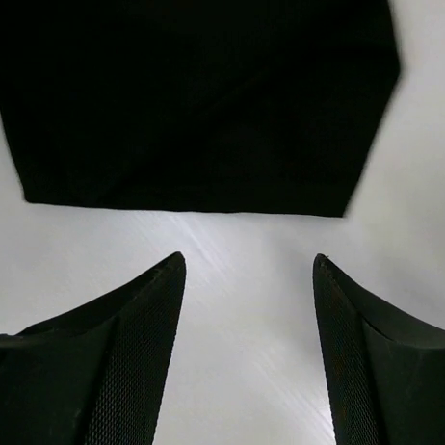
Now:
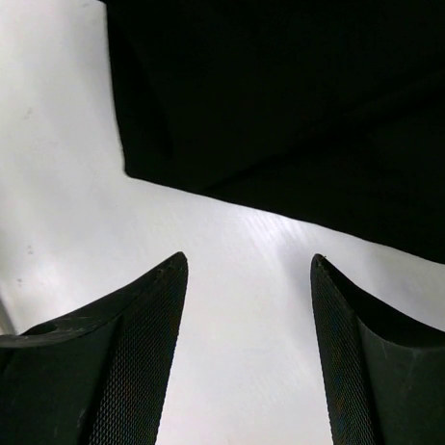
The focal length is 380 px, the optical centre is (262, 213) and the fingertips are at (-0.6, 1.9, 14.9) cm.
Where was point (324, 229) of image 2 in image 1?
[201, 214]
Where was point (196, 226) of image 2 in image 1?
[98, 238]
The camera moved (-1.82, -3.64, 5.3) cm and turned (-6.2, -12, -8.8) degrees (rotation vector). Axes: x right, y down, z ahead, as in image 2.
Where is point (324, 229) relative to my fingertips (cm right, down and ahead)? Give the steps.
Match in image 1: (201, 214)
Lens distortion: small
Corrected for the turn = (201, 214) rotated by (6.2, 12, 8.8) degrees = (284, 170)
Disparity in y = 170 - 229 = -59 px
Pixels from centre = 170 - 213 = -43 px
Depth = (focal length * move down - pixels from centre * move ahead) / disparity = (380 * (-3.64) - (-43) * 5.3) / (-59) = (-1383.2 - (-227.9)) / (-59) = -1155.3 / (-59) = 19.6 cm
Right of the camera = (x - centre x) * depth / focal length = (324 - 262) * 19.6 / 380 = 3.2 cm
Down from the camera = (y - centre y) * depth / focal length = (229 - 213) * 19.6 / 380 = 0.8 cm
Offset = (right, down, depth) - fingertips = (3.2, 0.8, 19.6) - (-0.6, 1.9, 14.9) = (3.8, -1.1, 4.7) cm
Would closing now pinch that exact spot? no
